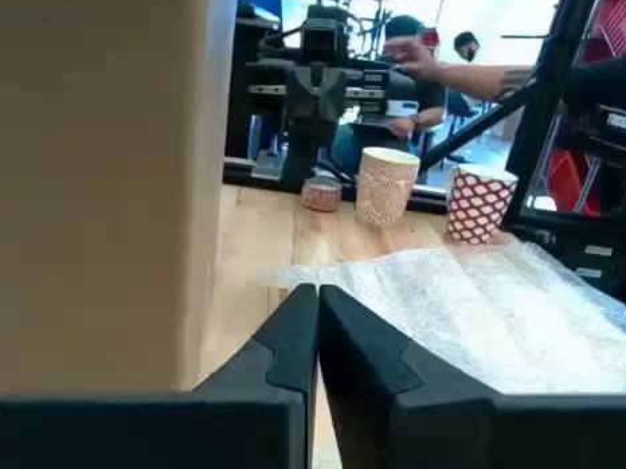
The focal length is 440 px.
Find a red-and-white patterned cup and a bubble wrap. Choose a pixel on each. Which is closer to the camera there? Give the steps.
Red-and-white patterned cup: pixel (482, 184), depth ≈ 59.2 cm
Bubble wrap: pixel (490, 305), depth ≈ 47.3 cm
Depths: 47.3 < 59.2
Closer to the camera: bubble wrap
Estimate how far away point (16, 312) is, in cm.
17.0
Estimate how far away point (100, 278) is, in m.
0.167
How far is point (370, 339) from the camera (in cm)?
7.5
